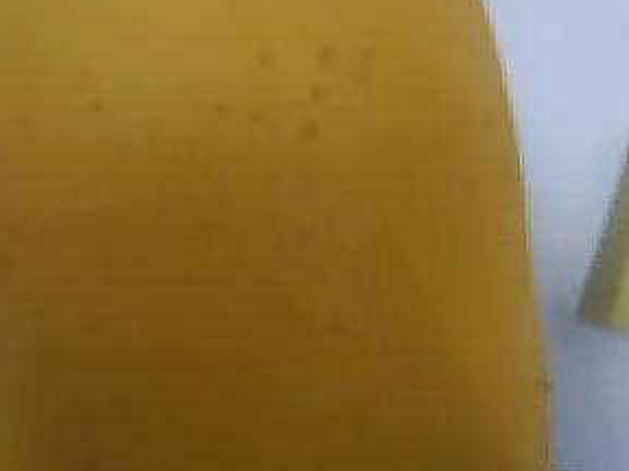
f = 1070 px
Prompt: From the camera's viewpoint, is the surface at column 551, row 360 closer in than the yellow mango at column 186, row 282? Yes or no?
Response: No

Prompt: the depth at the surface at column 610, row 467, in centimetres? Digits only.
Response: 18.4

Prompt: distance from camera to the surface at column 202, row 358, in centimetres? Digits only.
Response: 7.6

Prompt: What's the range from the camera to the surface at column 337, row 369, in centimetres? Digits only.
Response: 7.8

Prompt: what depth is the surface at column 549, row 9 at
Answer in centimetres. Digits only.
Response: 17.2

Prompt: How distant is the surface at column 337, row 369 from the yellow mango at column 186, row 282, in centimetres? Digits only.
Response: 1.3

